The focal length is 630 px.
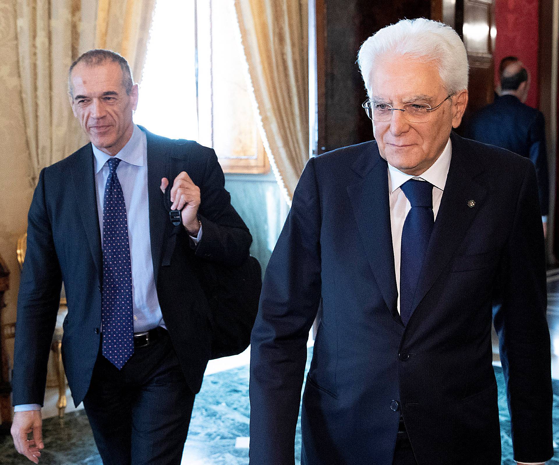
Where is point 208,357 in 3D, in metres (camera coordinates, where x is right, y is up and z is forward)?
(-0.22, -0.40, 2.01)

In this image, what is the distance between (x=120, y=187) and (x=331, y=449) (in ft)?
3.40

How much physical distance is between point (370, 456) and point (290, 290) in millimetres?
375

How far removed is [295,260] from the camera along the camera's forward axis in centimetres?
136

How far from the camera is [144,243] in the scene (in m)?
1.92

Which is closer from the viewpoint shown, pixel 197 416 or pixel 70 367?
pixel 70 367

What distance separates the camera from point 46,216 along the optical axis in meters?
1.92

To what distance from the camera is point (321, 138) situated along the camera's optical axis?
3.88 meters

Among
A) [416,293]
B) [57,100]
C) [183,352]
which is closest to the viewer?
[416,293]

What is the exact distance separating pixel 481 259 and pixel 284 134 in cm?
411

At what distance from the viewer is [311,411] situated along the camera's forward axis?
1402mm

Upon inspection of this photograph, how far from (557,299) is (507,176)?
533cm

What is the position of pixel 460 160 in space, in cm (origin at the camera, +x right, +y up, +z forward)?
(38, 15, 132)

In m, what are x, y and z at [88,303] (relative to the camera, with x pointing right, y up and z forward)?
(-0.57, -0.21, 1.89)

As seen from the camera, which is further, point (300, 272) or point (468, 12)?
point (468, 12)

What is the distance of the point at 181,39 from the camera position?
5449 millimetres

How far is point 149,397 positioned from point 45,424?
2.05 meters

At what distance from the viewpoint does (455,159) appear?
132 cm

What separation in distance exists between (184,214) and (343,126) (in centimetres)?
229

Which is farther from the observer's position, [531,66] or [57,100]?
[531,66]

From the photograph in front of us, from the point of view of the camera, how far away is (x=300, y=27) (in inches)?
209

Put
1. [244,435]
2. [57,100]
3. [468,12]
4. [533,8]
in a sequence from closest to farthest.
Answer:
[244,435], [57,100], [468,12], [533,8]

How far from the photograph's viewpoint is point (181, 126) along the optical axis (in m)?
5.56
